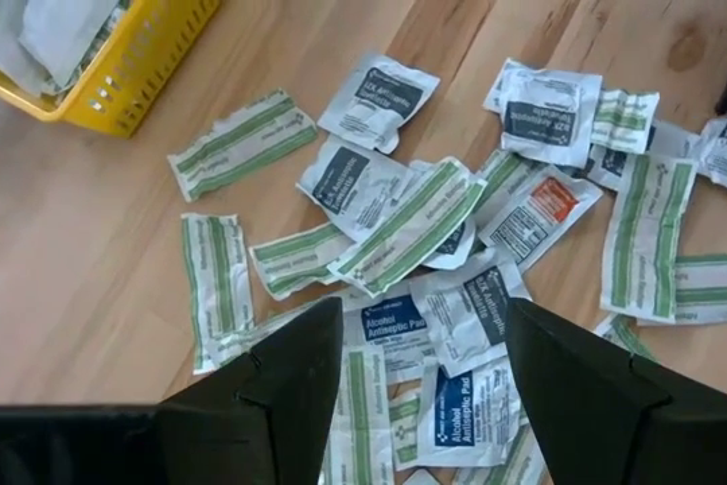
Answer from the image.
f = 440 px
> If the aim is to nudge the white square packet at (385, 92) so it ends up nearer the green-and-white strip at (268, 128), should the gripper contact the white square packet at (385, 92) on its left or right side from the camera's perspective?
Right.
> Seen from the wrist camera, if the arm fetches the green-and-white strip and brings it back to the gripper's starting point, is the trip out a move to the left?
Yes.
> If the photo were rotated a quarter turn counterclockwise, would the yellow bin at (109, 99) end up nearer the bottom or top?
Bottom.
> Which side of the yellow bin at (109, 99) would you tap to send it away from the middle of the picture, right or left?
Right.
